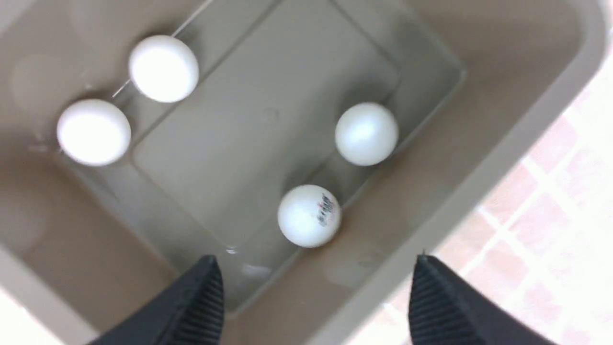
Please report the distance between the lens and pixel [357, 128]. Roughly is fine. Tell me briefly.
10 inches.
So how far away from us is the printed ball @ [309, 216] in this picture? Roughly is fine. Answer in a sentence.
It's 10 inches away.
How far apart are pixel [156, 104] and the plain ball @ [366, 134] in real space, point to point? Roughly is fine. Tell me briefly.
Roughly 5 inches.
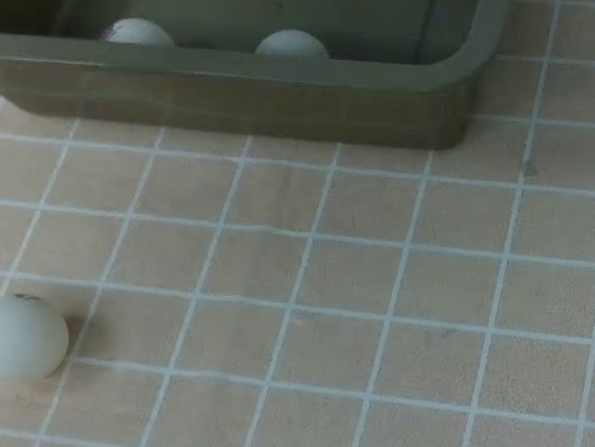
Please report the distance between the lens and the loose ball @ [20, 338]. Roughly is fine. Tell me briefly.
20 inches.
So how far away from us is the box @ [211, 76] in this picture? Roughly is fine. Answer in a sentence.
It's 20 inches away.
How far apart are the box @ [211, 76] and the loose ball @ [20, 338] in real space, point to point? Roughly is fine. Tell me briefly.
Roughly 6 inches.
